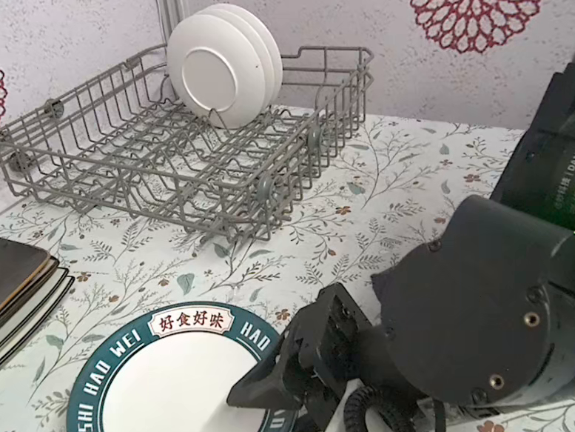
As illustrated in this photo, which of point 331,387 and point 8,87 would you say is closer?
point 331,387

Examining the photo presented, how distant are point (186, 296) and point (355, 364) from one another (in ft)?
0.87

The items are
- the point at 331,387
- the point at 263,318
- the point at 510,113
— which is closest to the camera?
the point at 331,387

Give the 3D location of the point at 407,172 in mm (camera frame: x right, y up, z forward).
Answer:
(146, 52, 681)

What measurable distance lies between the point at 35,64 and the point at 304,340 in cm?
67.8

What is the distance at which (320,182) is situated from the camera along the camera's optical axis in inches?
26.56

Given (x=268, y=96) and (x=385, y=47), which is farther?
(x=385, y=47)

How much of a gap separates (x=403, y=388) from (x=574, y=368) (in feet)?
0.27

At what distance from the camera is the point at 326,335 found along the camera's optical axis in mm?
278

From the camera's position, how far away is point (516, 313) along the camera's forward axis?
7.07 inches

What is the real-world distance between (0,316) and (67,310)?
0.08 m

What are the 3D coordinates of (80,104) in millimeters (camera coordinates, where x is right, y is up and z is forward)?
(-366, 183, 824)

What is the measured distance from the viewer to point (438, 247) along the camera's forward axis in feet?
0.66

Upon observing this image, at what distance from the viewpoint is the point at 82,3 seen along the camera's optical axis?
2.629 feet

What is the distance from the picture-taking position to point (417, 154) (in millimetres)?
717

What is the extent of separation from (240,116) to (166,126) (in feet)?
0.49

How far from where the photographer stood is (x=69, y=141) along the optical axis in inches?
31.77

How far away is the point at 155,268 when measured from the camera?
54.8 cm

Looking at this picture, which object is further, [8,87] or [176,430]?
[8,87]

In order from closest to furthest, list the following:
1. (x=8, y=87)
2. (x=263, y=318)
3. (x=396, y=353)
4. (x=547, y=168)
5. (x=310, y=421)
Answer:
(x=396, y=353), (x=547, y=168), (x=310, y=421), (x=263, y=318), (x=8, y=87)

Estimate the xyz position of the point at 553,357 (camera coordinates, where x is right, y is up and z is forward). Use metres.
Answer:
(0.085, -0.044, 0.182)

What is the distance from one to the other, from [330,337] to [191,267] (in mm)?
300

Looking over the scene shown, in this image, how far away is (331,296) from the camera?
30.3 cm
